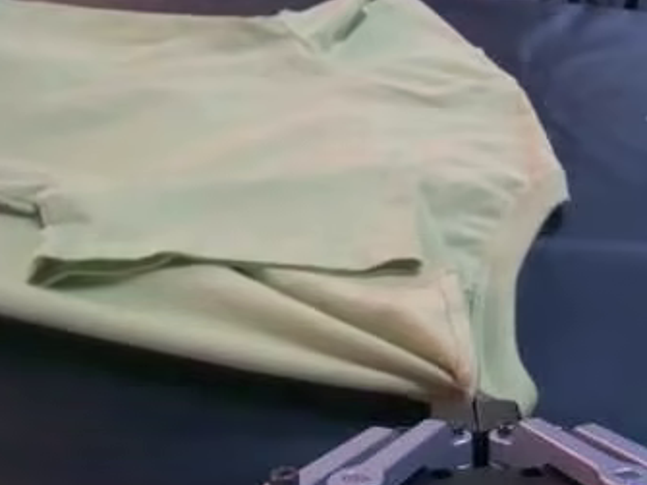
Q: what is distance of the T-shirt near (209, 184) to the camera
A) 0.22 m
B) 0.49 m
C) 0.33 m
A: C
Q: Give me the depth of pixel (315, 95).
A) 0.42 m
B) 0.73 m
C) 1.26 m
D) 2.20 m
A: A
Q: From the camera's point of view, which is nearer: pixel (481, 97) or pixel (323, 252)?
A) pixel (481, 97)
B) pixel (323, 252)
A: B
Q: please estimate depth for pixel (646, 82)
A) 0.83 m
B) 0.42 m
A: B
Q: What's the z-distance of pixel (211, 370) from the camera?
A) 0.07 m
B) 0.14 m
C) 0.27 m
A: C
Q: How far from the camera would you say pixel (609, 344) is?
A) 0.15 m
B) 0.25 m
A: B
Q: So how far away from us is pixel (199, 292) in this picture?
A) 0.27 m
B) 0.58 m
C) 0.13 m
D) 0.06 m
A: A
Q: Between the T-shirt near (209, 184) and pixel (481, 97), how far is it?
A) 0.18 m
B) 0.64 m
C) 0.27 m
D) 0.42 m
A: A
